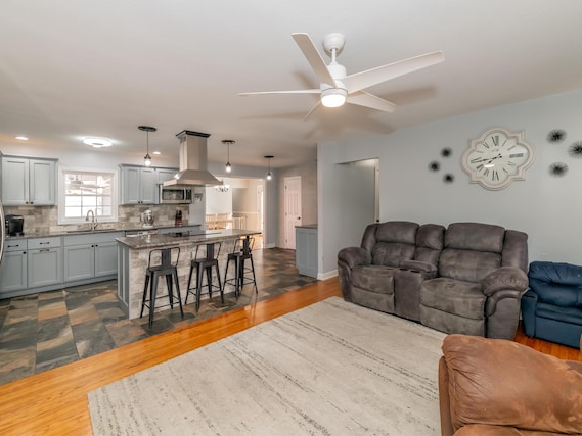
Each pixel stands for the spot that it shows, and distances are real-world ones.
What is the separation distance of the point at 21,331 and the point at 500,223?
5.80 meters

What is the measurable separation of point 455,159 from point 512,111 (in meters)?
0.79

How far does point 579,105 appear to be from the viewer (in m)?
2.91

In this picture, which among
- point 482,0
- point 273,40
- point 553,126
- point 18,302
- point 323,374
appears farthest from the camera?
point 18,302

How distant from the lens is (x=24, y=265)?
4.32 meters

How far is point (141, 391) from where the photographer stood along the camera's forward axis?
2118 mm

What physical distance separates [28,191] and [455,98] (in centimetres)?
650

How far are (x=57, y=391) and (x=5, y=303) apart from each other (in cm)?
295

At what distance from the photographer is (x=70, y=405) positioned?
2.00 m

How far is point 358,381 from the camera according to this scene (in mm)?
2231

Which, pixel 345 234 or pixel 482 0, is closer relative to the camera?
pixel 482 0

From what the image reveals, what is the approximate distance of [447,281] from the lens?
10.3ft

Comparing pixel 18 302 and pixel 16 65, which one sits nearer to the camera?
pixel 16 65

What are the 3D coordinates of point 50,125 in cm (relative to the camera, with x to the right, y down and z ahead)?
(-326, -126, 377)

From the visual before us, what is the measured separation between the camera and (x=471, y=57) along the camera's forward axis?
7.15ft

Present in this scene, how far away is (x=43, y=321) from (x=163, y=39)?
362 centimetres

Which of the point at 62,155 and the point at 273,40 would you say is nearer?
the point at 273,40

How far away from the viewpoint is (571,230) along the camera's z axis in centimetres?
301

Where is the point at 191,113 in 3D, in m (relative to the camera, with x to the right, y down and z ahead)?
(-1.21, -1.27, 3.39)

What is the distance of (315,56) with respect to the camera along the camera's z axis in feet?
4.89

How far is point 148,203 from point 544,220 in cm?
665

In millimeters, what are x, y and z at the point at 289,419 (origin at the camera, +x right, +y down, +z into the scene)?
(-7, 1338, 1849)

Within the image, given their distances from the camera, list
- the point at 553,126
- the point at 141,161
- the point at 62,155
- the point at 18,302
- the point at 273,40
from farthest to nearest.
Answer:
the point at 141,161
the point at 62,155
the point at 18,302
the point at 553,126
the point at 273,40
